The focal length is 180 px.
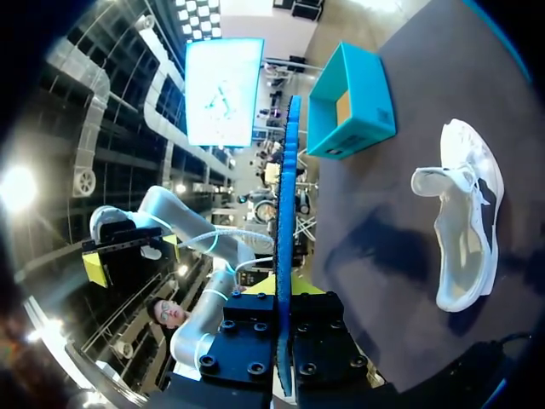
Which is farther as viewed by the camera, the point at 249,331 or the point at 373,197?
the point at 373,197

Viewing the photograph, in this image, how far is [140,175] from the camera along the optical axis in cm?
346.2

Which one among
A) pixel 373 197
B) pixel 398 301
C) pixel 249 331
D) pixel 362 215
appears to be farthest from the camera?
pixel 362 215

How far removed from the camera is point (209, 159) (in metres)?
6.306

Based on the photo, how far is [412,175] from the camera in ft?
1.073

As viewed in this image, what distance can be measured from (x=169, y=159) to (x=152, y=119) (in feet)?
4.945

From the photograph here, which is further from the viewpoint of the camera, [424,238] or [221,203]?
[221,203]

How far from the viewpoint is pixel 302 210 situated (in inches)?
139.33

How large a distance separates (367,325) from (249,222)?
3.126 m

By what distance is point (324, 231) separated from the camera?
85.5 cm

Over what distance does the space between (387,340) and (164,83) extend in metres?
5.891

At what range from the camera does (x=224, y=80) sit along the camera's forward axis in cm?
113.2

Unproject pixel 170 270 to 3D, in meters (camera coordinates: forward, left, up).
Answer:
(4.686, 3.654, -1.962)

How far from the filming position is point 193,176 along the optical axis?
5955 millimetres

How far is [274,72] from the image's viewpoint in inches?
209.93

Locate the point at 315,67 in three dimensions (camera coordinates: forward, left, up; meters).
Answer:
(1.185, -0.269, 1.231)

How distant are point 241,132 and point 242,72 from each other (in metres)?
0.574
